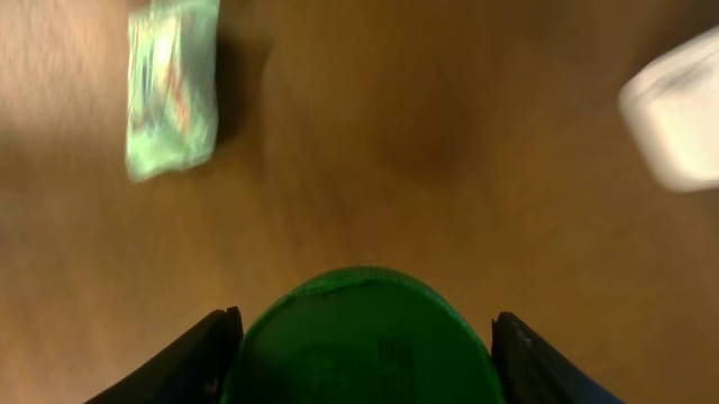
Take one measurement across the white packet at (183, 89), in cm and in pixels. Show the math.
Real size ≈ 6.0 cm
Edges: (129, 89), (214, 90)
Apparent size = sqrt((214 - 129)^2 + (90 - 89)^2) = 85 px
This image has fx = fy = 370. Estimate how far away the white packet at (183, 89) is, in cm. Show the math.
Distance = focal length * real size / apparent size = 370 * 6.0 / 85 = 26.1 cm
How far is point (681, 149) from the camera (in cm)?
24.4
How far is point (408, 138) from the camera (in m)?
0.282
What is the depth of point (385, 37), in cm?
28.7
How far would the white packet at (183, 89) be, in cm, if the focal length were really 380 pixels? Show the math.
Distance = focal length * real size / apparent size = 380 * 6.0 / 85 = 26.8 cm
